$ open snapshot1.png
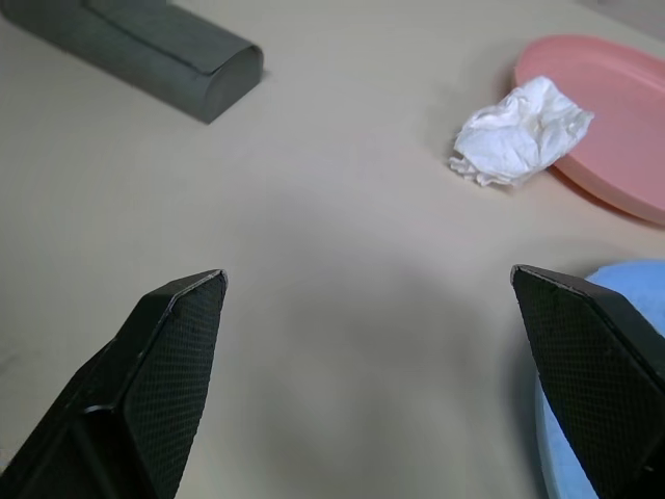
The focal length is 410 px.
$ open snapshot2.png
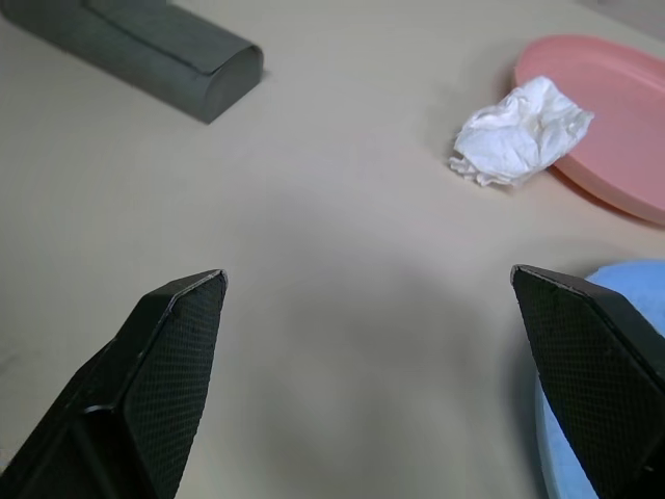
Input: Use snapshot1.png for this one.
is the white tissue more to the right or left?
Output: right
